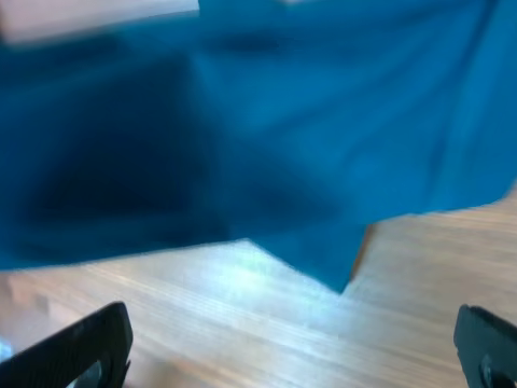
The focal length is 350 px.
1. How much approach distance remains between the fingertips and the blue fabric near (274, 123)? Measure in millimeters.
207 millimetres.
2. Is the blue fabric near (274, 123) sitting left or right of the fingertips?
Left.
